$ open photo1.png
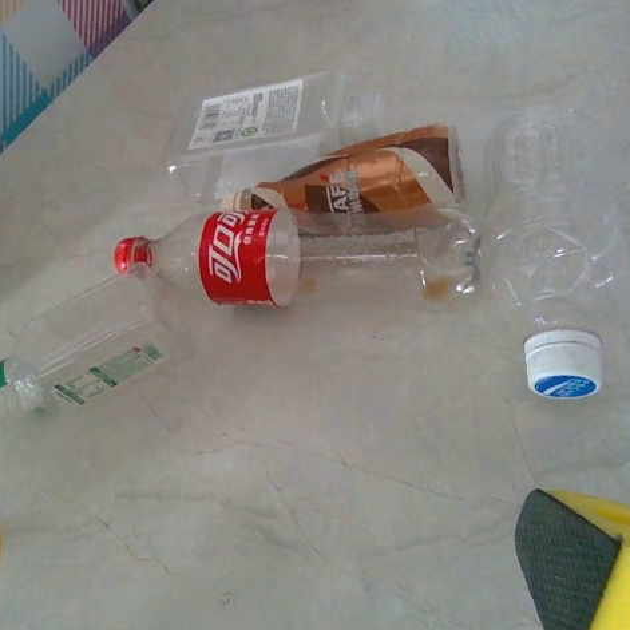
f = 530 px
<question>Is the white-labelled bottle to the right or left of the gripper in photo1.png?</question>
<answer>right</answer>
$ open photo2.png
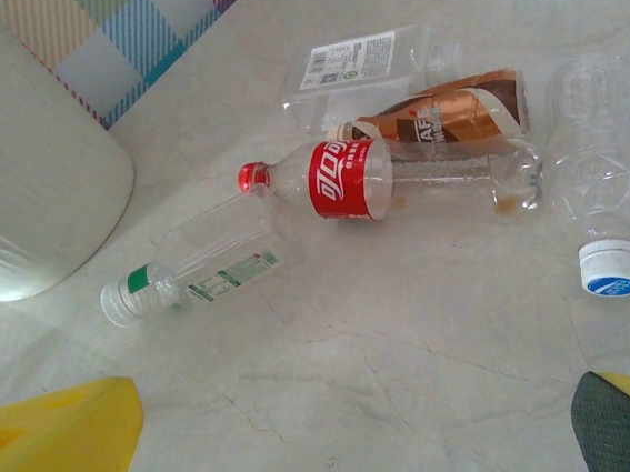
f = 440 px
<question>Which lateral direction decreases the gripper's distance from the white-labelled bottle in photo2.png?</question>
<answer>right</answer>
